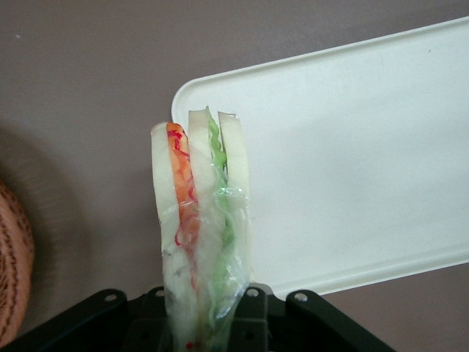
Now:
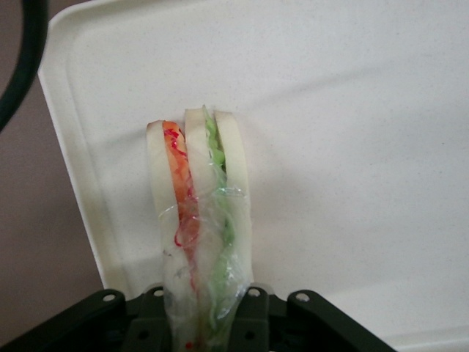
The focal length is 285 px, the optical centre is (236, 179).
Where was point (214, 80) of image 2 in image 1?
[269, 117]
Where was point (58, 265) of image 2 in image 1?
hidden
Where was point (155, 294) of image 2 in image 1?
on the gripper
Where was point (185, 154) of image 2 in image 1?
moved
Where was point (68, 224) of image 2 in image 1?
hidden
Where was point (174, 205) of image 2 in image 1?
moved
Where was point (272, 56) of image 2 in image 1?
[302, 104]
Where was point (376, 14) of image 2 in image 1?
[356, 82]
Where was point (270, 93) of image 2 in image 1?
[300, 124]
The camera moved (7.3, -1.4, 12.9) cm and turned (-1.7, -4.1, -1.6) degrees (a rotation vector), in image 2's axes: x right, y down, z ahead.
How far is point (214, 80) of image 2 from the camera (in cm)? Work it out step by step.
In image 1: (269, 117)
Lens distortion: small
Without the rotation = (269, 117) rotated by (1.7, 4.1, 1.6) degrees = (292, 109)
Shift in x = 292 - 214 = 78 px
Pixels from centre = 292 - 236 = 56 px
Depth = (focal length × move right - pixels from centre × move ahead) / shift = (285 × 7.3 - 56 × 12.9) / 78 = (2080.5 - 722.4) / 78 = 1358.1 / 78 = 17.4 cm
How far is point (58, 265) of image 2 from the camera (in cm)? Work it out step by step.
In image 1: hidden, so can't triangulate
Depth by eye ≈ 20.4 cm
